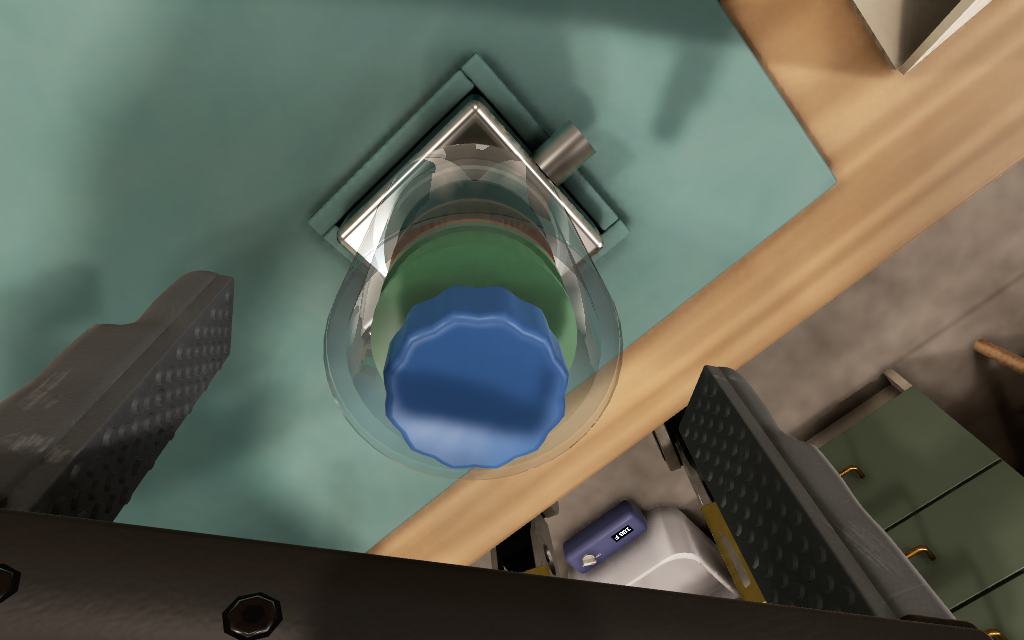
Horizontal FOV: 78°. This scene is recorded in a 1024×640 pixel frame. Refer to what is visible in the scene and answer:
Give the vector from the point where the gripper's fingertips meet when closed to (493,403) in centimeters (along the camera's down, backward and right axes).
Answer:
(0.9, 1.4, 0.5)

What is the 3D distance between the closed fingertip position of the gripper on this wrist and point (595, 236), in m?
0.099

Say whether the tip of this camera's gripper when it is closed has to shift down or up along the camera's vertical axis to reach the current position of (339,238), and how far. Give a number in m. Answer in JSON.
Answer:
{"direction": "up", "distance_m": 0.038}

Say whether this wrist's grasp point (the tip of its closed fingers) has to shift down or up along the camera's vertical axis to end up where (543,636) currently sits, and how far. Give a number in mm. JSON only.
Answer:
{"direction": "down", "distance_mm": 20}

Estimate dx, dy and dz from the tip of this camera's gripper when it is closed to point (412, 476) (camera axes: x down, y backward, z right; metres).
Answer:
(0.066, -0.154, -0.039)

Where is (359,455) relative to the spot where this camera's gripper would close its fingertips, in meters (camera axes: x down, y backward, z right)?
(0.055, -0.147, -0.063)

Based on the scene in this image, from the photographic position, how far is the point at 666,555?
1.346 metres

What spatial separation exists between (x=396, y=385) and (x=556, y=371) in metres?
0.034

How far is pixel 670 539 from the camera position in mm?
1376

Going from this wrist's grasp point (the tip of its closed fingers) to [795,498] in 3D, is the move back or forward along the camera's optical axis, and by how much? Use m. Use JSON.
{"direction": "back", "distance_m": 0.039}

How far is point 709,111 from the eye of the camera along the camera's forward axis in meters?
0.241

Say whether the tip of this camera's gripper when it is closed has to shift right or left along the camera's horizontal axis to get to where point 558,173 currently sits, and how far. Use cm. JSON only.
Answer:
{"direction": "right", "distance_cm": 2.5}

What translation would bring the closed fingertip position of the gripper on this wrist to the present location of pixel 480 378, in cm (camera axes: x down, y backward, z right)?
(0.3, 1.7, 0.2)

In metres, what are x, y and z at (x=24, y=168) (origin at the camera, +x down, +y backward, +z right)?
(-0.056, -0.234, -0.180)

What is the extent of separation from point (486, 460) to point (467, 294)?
0.038 metres

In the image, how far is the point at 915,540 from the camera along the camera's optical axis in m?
1.053

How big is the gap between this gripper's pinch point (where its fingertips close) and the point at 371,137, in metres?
0.123

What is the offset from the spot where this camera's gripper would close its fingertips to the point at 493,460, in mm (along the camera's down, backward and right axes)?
(23, 8, 5)

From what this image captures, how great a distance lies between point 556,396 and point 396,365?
3.5 centimetres

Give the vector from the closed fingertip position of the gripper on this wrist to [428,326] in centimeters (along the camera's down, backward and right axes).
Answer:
(-0.8, 2.2, -0.8)
